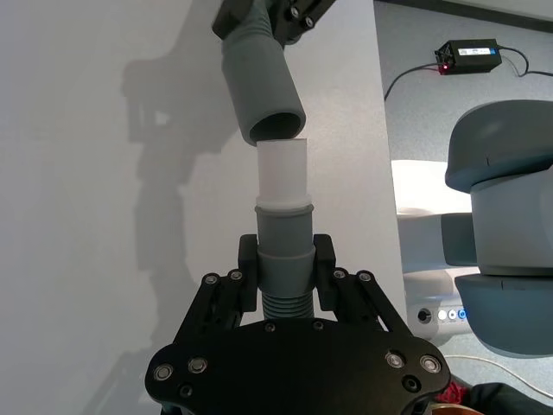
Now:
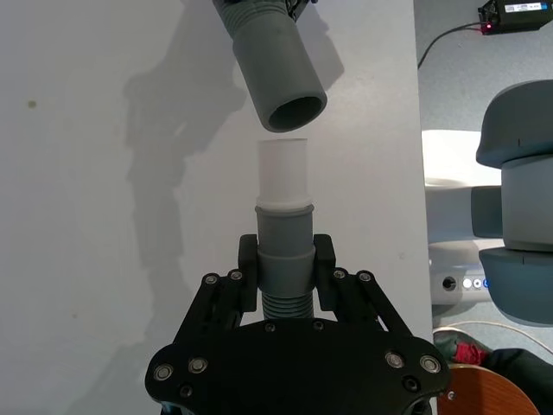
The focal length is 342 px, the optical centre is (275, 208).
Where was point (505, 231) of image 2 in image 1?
[479, 256]
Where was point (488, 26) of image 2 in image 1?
[445, 67]
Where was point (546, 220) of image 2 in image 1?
[521, 242]
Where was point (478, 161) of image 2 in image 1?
[447, 184]
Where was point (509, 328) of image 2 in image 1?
[486, 362]
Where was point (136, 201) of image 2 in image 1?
[56, 218]
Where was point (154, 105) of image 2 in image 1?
[86, 109]
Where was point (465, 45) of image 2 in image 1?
[425, 83]
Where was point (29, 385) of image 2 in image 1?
out of view
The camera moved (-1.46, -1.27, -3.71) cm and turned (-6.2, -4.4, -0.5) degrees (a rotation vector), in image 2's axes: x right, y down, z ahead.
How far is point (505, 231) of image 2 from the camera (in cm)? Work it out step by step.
In image 1: (479, 256)
Lens distortion: small
With the camera's turn undone = (479, 256) rotated by (6.2, 4.4, 0.5) degrees = (514, 222)
Parallax in x = 514 - 505 = 9 px, too small to triangulate
Depth by eye ≈ 44.8 cm
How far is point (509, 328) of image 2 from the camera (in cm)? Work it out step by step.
In image 1: (486, 362)
Lens distortion: small
With the camera's turn undone = (486, 362) rotated by (6.2, 4.4, 0.5) degrees = (513, 328)
Parallax in x = 513 - 509 = 4 px, too small to triangulate
Depth by eye ≈ 115.3 cm
